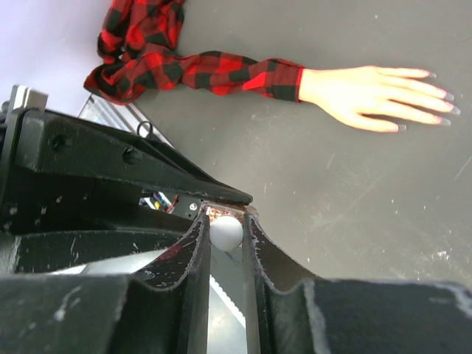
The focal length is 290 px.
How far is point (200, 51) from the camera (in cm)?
55.4
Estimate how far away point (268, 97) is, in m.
0.493
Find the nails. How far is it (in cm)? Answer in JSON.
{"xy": [450, 96], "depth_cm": 37.7}
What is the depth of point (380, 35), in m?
0.417
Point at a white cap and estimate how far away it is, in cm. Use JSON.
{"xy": [226, 232], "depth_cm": 13.1}
